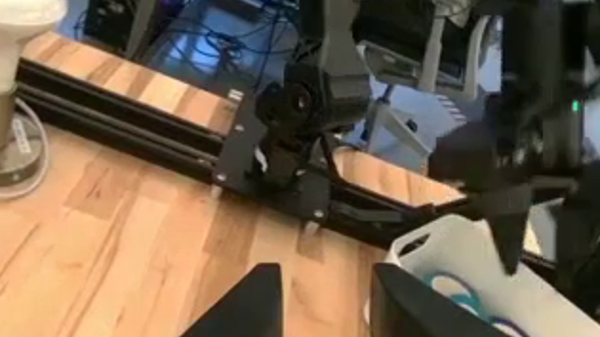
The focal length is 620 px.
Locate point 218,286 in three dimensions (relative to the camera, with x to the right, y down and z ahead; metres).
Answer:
(-0.073, 0.104, 0.538)

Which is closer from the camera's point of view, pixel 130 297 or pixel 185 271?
pixel 130 297

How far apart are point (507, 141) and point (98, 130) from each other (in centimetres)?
41.2

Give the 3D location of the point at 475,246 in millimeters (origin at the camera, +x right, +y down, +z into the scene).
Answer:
(169, 76, 606)

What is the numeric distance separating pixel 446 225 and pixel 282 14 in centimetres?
239.7

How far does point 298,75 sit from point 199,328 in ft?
1.701

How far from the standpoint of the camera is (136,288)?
501 mm

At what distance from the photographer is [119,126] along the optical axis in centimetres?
64.7

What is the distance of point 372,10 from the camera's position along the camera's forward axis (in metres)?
2.191

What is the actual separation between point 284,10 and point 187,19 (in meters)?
0.522

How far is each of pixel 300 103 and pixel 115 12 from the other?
6.686ft

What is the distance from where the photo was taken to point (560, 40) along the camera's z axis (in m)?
0.421

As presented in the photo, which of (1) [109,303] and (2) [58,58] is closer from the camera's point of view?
(1) [109,303]

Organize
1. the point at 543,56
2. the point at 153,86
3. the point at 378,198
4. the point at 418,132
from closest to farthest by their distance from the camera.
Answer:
the point at 543,56
the point at 378,198
the point at 153,86
the point at 418,132

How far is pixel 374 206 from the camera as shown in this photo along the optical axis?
0.705m

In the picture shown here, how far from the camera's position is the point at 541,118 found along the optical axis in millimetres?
427

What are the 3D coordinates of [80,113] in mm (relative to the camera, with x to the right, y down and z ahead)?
(-231, -58, 641)

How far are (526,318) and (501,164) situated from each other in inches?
9.07

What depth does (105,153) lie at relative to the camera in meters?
0.625

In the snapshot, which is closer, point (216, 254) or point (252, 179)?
point (216, 254)

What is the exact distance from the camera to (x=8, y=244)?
1.595 ft

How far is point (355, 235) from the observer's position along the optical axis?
670 mm

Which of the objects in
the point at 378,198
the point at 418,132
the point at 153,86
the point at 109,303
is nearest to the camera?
the point at 109,303
